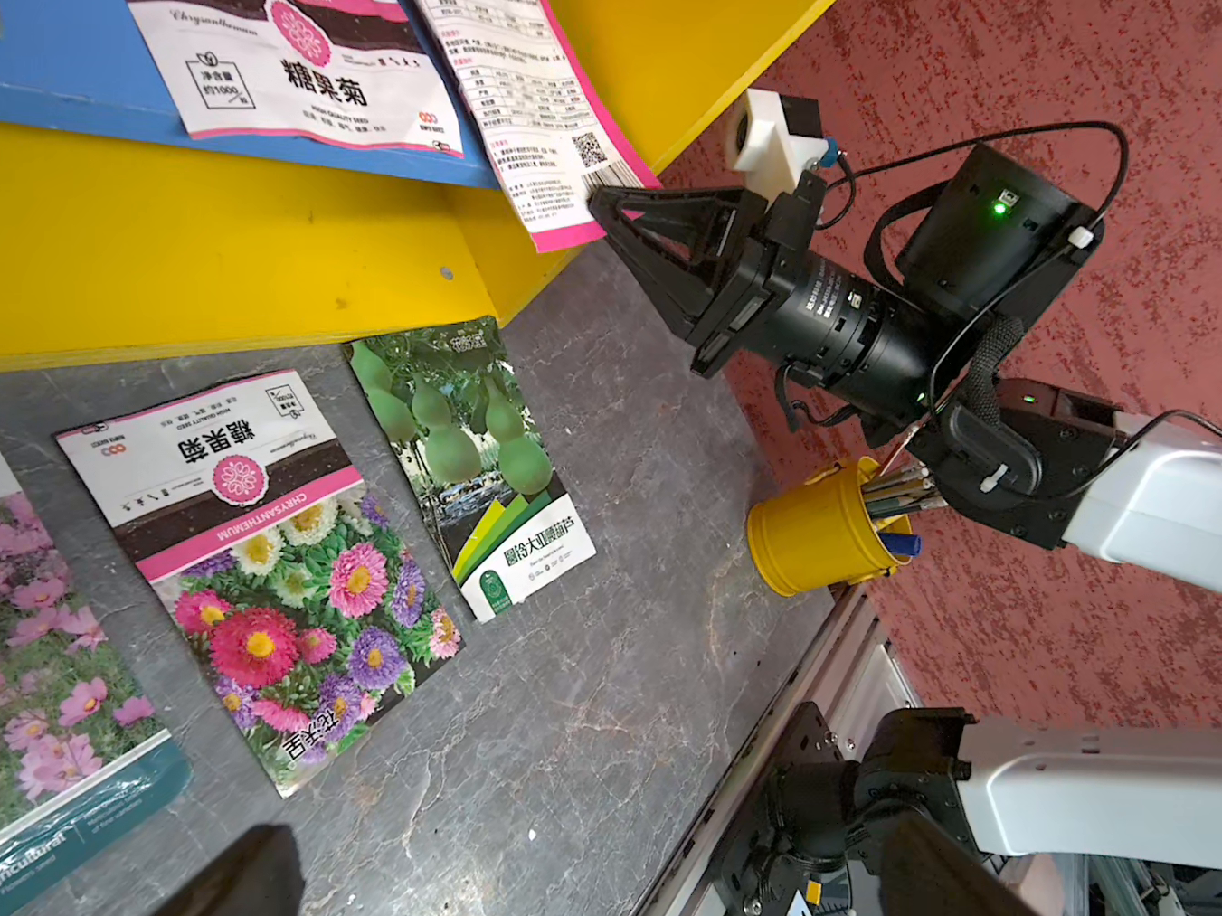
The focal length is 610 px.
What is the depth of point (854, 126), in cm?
58.2
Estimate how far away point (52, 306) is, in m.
0.261
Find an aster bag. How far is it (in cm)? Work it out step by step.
Location: (241, 510)
Endpoints: (172, 401), (375, 721)
Apparent size = √((375 - 172)² + (721 - 401)²) = 379 px
Physical size ≈ 17.2 cm
Distance from the camera = focal length · physical size / apparent size = 610 · 17.2 / 379 = 27.7 cm
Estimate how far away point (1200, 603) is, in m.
0.542
